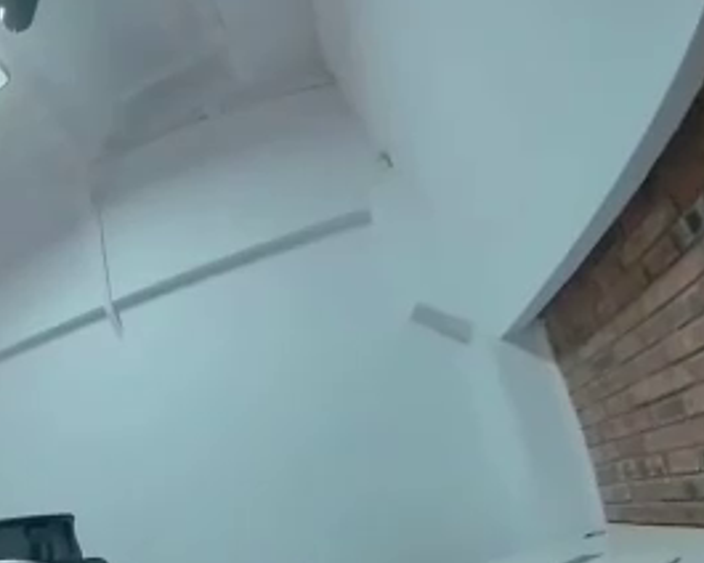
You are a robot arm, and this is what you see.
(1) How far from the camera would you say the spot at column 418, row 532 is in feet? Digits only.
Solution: 4.0
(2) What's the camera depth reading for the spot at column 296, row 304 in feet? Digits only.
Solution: 5.4
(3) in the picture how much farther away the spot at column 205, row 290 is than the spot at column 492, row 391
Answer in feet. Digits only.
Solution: 0.8
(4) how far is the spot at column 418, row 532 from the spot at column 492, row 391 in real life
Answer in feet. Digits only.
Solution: 1.8
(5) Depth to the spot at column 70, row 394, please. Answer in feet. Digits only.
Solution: 4.7
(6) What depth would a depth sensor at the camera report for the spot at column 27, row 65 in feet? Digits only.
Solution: 5.3
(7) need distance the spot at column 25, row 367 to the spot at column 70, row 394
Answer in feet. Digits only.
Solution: 1.2
